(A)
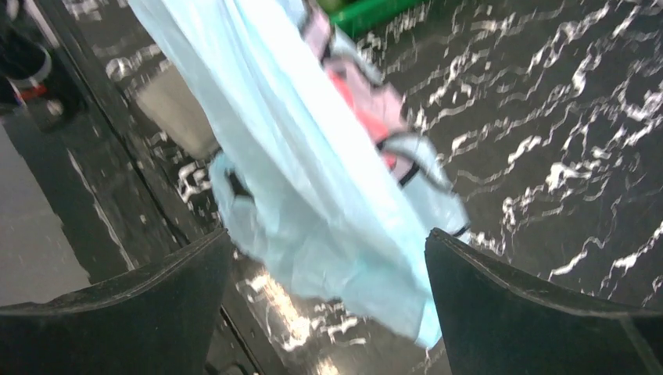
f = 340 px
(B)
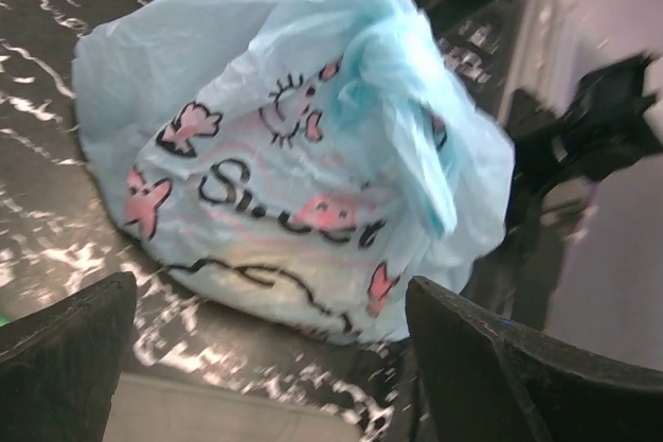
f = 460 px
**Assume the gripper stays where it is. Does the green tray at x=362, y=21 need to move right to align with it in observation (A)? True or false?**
false

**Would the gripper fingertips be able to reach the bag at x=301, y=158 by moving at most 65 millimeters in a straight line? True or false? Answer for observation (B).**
false

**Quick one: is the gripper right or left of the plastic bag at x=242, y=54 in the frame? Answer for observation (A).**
right

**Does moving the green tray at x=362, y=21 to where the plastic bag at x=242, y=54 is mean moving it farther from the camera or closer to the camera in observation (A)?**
closer

